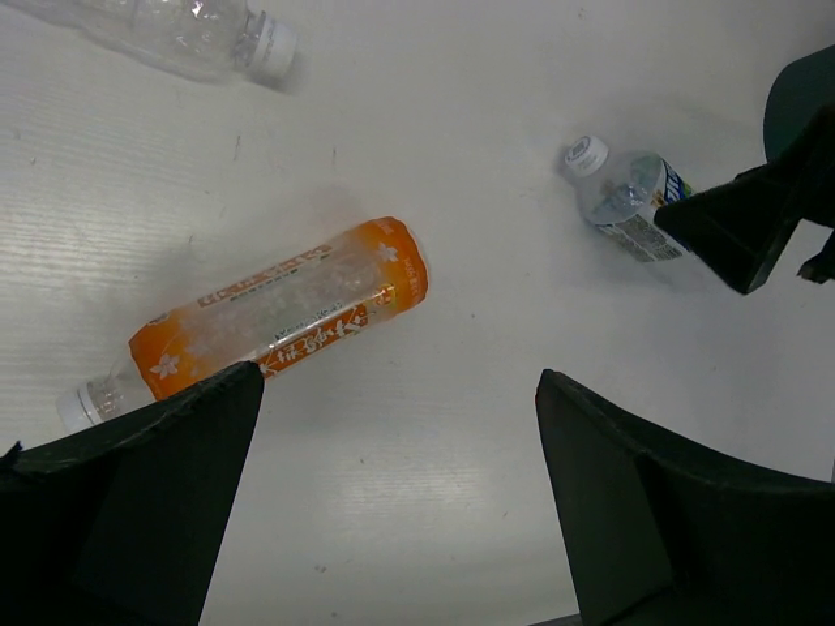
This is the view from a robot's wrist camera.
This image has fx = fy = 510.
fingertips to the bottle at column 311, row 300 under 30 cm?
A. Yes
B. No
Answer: A
